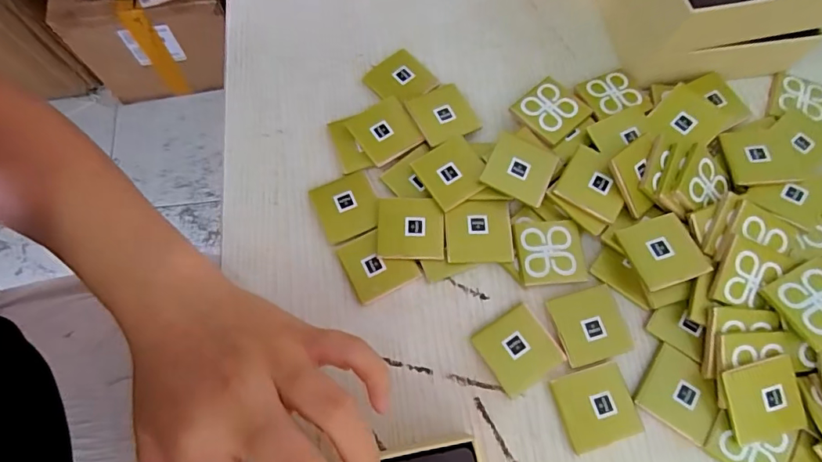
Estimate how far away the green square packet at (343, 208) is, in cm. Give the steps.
Endpoints: (318, 221), (377, 197)
Real size: about 3.6 cm
Apparent size = sqrt((377 - 318)^2 + (221 - 197)^2) = 64 px
Focal length: about 470 px
Depth = focal length * real size / apparent size = 470 * 3.6 / 64 = 26.4 cm
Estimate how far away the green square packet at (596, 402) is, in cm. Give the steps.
Endpoints: (580, 370), (608, 445)
Real size: about 4.0 cm
Apparent size = sqrt((608 - 580)^2 + (445 - 370)^2) = 80 px
Depth = focal length * real size / apparent size = 470 * 4.0 / 80 = 23.5 cm
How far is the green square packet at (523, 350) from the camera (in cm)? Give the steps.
Endpoints: (496, 317), (541, 379)
Real size: about 4.0 cm
Apparent size = sqrt((541 - 496)^2 + (379 - 317)^2) = 77 px
Depth = focal length * real size / apparent size = 470 * 4.0 / 77 = 24.4 cm
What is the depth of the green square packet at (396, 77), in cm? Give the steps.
Endpoints: (387, 56), (424, 93)
Real size: about 3.3 cm
Apparent size = sqrt((424 - 387)^2 + (93 - 56)^2) = 52 px
Depth = focal length * real size / apparent size = 470 * 3.3 / 52 = 29.8 cm
